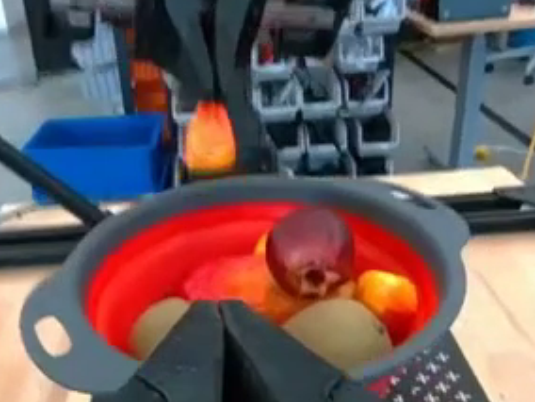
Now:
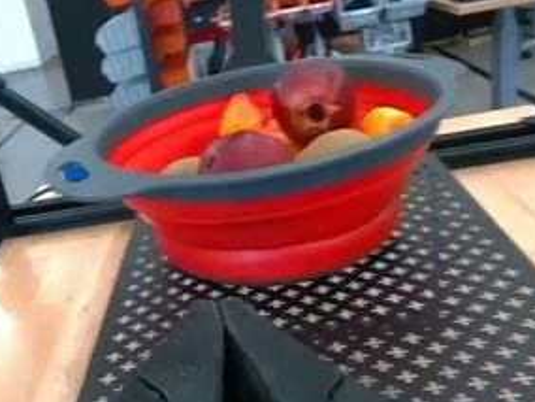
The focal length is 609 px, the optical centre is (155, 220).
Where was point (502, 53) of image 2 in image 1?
[469, 78]
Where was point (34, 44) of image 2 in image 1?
[2, 9]
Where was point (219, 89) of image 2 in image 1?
[208, 199]
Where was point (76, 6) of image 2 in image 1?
out of view
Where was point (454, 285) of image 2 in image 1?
out of view
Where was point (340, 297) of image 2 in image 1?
out of view
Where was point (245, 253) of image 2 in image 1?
out of view
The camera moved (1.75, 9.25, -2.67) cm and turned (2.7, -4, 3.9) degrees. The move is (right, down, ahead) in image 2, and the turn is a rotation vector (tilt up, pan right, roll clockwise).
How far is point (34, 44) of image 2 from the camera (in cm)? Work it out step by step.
Same point in image 1: (2, 9)
Lens distortion: small
Corrected for the turn = (2, 9) rotated by (-2.7, 4, -3.9) degrees = (36, 53)
Disparity in y = 53 - 44 = 9 px, too small to triangulate
Depth by eye ≈ 529.9 cm
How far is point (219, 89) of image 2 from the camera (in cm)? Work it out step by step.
Same point in image 1: (208, 199)
Lens distortion: small
Corrected for the turn = (208, 199) rotated by (-2.7, 4, -3.9) degrees = (251, 223)
Disparity in y = 223 - 89 = 134 px
Pixels from centre = 223 - 220 = 3 px
Depth = (focal length · move down - pixels from centre · move ahead) / disparity = (609 · 9.25 - 3 · (-2.67)) / 134 = (5633.25 - (-8.01)) / 134 = 5641.26 / 134 = 42.1 cm
